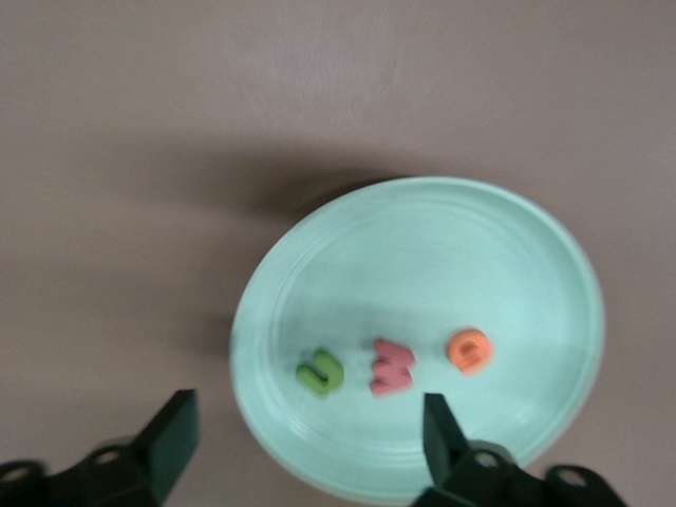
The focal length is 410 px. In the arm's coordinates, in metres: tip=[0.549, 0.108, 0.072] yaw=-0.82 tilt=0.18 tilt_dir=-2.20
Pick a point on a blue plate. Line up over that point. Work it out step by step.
Blue plate: at (409, 261)
Where the gripper would land: (315, 325)
Offset right in the picture ≈ 0.052 m
Offset up in the picture ≈ 0.036 m
Picture right, in the arm's axes = (cos(yaw), sin(yaw)) = (cos(-0.82), sin(-0.82)) = (0.682, -0.731)
Picture up, in the arm's axes = (-sin(yaw), cos(yaw)) = (0.731, 0.682)
Move = offset right × picture right + offset up × picture up = 0.052 × (0.682, -0.731) + 0.036 × (0.731, 0.682) = (0.062, -0.013) m
New position = tip + move = (0.549, 0.108) + (0.062, -0.013) = (0.611, 0.095) m
Distance to move = √(0.062² + (-0.013)²) = 0.063 m
Lined up to begin with (within 0.02 m)? 0.063 ≥ 0.02, so no
